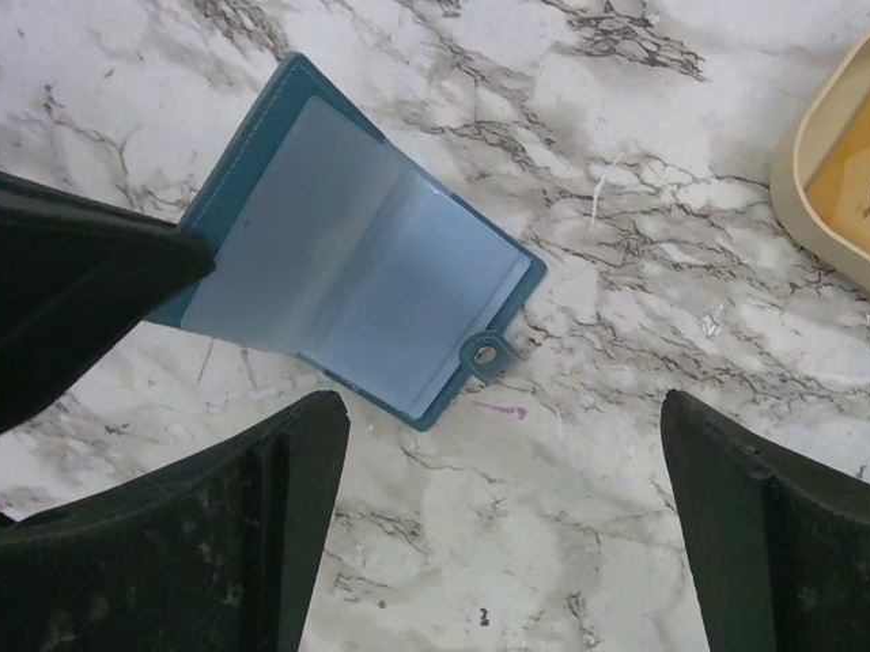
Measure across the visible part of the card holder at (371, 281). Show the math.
Physical span ≈ 14.6 cm
Opposite edges: (211, 178), (505, 362)
Span in pixels = √((505 - 211)² + (362 - 178)²) = 347 px
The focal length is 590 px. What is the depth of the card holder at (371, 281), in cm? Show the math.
Depth = focal length · physical span / span in pixels = 590 · 14.6 / 347 = 24.8 cm
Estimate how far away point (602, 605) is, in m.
0.291
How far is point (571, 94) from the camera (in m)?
0.283
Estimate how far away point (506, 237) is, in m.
0.276
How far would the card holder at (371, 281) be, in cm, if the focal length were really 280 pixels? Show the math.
Depth = focal length · physical span / span in pixels = 280 · 14.6 / 347 = 11.8 cm
